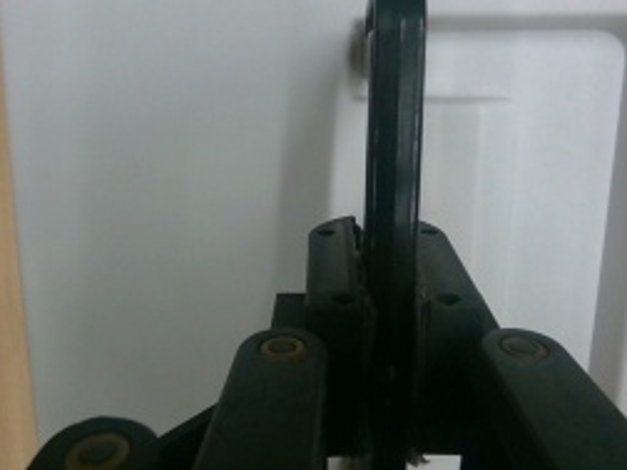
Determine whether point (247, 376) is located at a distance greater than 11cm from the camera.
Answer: nope
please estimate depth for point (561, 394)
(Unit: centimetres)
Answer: That's 6.4cm.
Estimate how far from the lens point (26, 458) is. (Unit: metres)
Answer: That's 0.321m.
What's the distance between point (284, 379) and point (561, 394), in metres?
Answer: 0.034m
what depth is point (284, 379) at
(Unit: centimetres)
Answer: Approximately 6.8cm.
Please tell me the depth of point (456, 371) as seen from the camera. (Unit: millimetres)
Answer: Around 79mm.
